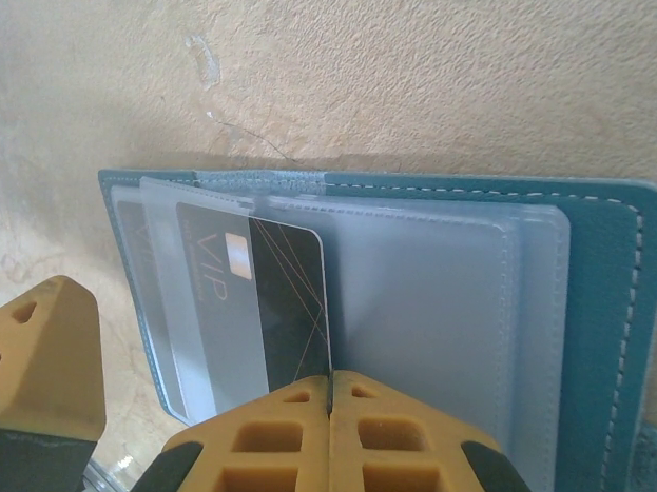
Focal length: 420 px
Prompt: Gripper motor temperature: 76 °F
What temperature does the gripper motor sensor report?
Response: 76 °F

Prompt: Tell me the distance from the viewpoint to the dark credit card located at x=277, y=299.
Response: about 0.101 m

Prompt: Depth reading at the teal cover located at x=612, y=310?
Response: about 0.064 m

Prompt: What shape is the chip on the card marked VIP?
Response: A rectangle

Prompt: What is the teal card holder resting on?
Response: The card holder is resting on a beige, textured surface.

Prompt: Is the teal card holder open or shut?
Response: The teal card holder is open.

